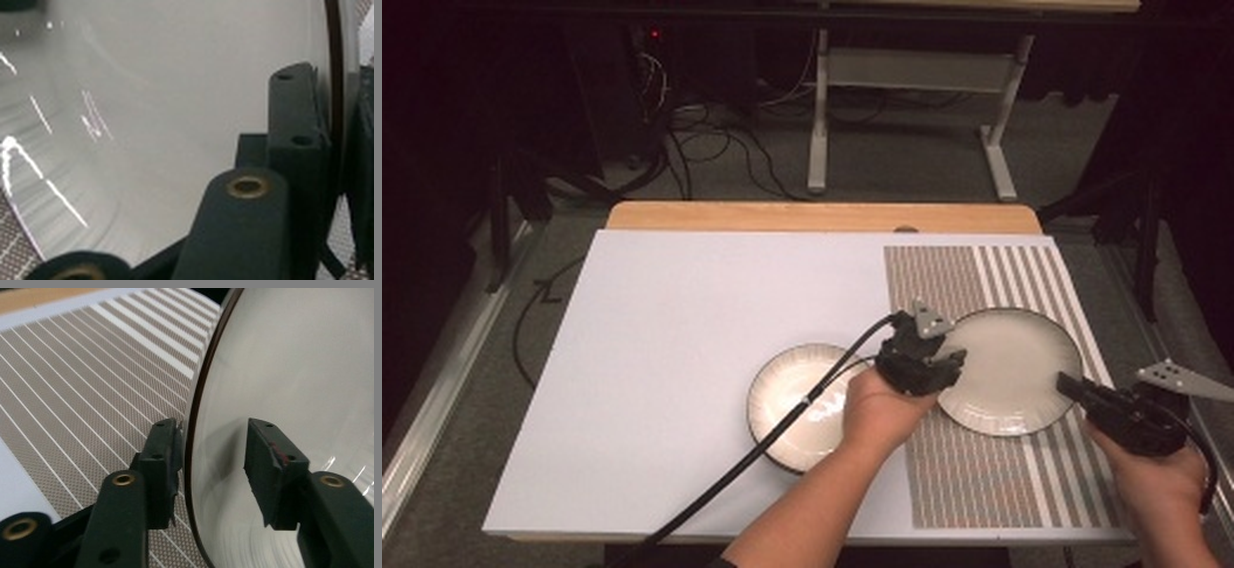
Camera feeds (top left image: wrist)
### Tell me how far into the scene point (269, 172) sits, measured from the camera. In cm, please. A rough figure will do. Spell it out.
Seven centimetres.

### Need the farther of point (245, 147) and point (175, 172) from the camera.
Point (175, 172).

### what's the gap in depth from point (161, 0) to point (33, 32)
In cm, please. A rough figure will do. Spell it out.
Five centimetres.

### I'm trying to tell which is farther from the camera, the plate at pixel (168, 15) or point (83, 19).
Point (83, 19).

